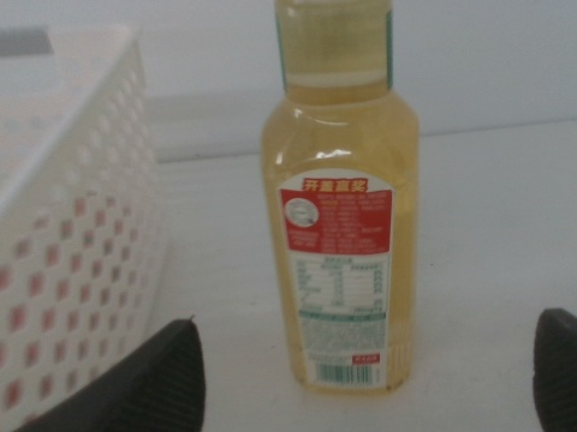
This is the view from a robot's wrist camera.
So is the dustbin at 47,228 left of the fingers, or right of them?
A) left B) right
A
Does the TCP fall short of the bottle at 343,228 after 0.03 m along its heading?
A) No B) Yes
B
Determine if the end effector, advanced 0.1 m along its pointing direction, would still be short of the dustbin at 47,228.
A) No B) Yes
A
